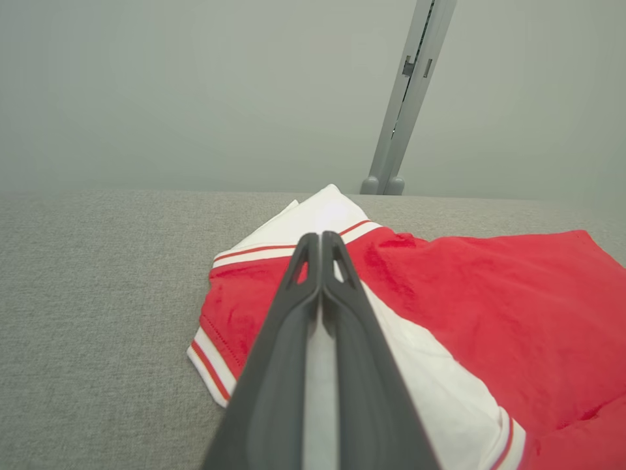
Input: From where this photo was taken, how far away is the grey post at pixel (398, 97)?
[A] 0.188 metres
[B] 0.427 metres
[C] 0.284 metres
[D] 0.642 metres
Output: D
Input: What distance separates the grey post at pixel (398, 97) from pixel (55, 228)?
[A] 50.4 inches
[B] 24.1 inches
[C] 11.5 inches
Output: B
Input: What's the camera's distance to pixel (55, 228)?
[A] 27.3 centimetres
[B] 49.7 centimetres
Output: A
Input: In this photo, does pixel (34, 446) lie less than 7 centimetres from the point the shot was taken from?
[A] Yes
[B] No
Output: B
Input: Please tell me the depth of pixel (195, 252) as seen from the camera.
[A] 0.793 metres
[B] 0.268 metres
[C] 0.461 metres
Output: B
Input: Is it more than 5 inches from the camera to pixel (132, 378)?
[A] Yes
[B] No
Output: A
